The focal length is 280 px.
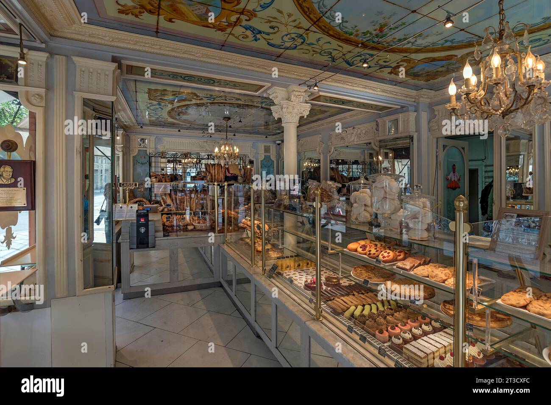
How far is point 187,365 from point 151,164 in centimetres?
804

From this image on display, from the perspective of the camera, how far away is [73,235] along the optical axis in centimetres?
281

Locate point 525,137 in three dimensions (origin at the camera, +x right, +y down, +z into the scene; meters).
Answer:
(3.72, -0.97, 4.23)

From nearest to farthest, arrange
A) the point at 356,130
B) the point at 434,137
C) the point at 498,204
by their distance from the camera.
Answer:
the point at 498,204
the point at 434,137
the point at 356,130

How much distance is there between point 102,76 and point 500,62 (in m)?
3.78

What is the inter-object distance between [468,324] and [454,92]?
2311mm

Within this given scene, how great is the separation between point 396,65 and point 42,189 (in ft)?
16.1

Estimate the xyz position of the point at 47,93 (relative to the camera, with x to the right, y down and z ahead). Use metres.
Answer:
(-2.15, -1.03, 2.68)

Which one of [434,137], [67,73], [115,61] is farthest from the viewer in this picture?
[434,137]

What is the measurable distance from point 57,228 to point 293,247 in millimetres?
2336

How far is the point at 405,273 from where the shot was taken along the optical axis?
1757 mm

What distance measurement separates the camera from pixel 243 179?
527 cm

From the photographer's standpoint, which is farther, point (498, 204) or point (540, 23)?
point (498, 204)

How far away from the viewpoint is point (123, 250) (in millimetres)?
4473

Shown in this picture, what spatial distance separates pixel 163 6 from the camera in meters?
2.87

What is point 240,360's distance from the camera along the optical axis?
294cm

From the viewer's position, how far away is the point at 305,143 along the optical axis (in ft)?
30.7

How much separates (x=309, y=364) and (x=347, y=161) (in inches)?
257

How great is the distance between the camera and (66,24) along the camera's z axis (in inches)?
108

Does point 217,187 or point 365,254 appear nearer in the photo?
point 365,254

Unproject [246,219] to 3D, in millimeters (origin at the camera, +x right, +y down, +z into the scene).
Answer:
(-469, 270, 4523)

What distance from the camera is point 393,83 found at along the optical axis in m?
5.14

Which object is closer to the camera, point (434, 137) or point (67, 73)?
point (67, 73)
